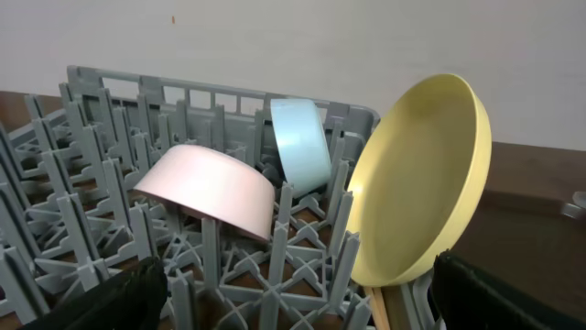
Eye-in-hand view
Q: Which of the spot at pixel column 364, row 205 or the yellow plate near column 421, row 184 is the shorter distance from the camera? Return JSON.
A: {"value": "yellow plate near column 421, row 184"}
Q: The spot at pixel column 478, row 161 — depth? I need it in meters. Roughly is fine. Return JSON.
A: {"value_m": 0.17}
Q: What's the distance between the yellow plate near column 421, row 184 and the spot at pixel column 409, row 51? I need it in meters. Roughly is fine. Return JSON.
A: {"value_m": 0.39}
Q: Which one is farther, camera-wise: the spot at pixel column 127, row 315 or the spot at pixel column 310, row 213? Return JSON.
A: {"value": "spot at pixel column 310, row 213"}
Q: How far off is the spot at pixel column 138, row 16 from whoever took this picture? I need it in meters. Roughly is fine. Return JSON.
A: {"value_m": 0.50}
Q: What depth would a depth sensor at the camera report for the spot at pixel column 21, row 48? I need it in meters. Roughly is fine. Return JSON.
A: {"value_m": 0.53}
